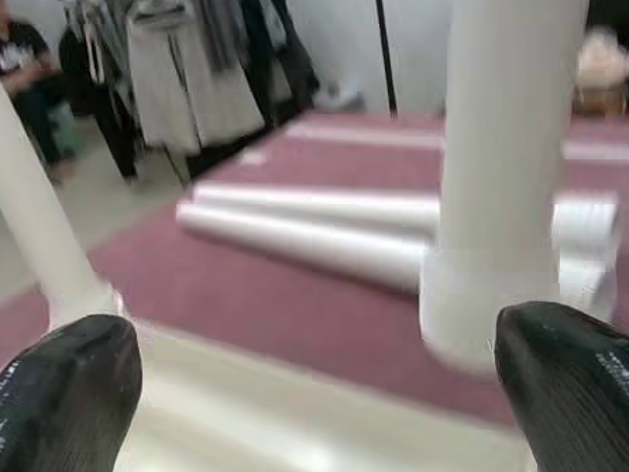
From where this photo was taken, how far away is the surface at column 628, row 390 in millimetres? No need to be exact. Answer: 69 millimeters.
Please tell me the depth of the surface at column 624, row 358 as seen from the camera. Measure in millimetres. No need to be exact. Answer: Somewhere near 74 millimeters.
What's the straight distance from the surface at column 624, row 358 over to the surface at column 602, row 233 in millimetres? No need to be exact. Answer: My estimate is 285 millimeters.
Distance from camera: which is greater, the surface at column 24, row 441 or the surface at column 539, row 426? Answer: I think the surface at column 539, row 426.
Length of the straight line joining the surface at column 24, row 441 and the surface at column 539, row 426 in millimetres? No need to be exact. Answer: Approximately 72 millimeters.
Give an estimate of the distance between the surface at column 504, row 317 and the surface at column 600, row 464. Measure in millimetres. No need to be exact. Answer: Straight line: 33 millimeters.
